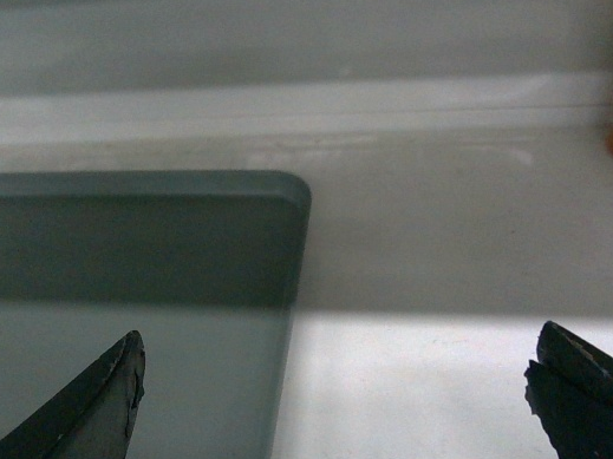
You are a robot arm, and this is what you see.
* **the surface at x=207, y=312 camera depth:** 26.3 cm
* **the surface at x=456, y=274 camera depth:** 28.4 cm
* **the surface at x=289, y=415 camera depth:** 21.5 cm
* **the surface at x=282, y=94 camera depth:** 40.6 cm
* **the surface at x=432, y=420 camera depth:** 21.0 cm
